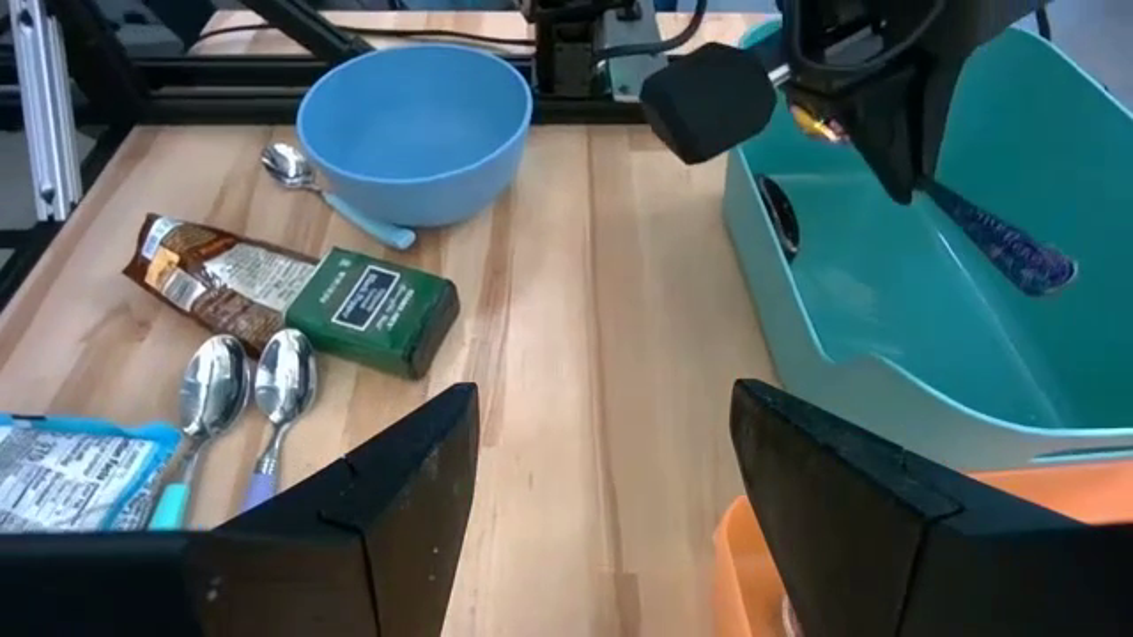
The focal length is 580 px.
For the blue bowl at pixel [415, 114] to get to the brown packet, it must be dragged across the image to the left.
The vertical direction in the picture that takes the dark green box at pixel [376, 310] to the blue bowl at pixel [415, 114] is up.
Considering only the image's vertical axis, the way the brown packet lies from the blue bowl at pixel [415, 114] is down.
